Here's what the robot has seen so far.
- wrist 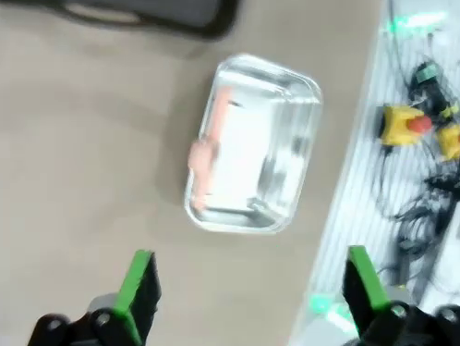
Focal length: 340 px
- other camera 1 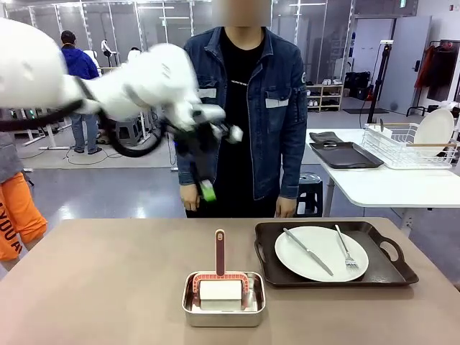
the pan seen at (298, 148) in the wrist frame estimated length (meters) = 0.190
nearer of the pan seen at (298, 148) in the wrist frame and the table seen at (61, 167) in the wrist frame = table
